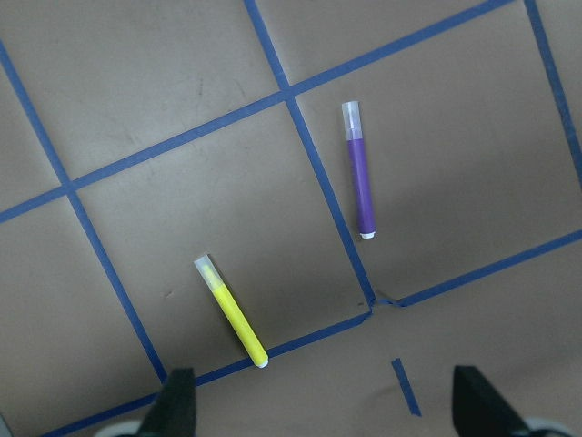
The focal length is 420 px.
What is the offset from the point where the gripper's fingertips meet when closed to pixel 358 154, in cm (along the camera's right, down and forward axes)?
(5.0, -12.0, 24.5)

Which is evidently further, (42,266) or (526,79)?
(42,266)

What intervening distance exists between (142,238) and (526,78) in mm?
410

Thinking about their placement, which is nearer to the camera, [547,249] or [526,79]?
[526,79]

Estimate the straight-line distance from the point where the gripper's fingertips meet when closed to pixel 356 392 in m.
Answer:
0.33

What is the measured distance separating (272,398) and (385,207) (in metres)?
0.24

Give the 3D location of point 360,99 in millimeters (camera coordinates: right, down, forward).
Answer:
(64, -115, 409)

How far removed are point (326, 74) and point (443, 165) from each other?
0.15 m

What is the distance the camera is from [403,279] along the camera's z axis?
436mm

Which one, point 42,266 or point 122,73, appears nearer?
point 122,73

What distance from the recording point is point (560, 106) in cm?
40.8

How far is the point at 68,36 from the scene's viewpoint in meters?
0.40

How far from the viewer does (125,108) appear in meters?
0.41

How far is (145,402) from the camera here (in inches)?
18.09

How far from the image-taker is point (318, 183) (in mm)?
422

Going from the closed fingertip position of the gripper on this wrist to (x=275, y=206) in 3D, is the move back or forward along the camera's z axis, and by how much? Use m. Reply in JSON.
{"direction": "forward", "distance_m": 0.265}

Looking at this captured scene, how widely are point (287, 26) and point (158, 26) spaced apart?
123 mm

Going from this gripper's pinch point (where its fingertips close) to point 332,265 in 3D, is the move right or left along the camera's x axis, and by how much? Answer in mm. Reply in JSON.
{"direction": "right", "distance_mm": 27}

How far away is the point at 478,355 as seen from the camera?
449 millimetres

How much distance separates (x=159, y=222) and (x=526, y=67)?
15.35 inches

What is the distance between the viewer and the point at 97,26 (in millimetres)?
399

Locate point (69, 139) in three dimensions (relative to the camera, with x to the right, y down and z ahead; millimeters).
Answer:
(-223, -77, 415)

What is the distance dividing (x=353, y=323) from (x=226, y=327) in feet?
0.44

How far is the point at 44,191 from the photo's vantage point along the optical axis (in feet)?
1.39

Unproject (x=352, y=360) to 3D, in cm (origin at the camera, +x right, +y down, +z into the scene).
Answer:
(6.2, 15.3, 45.0)
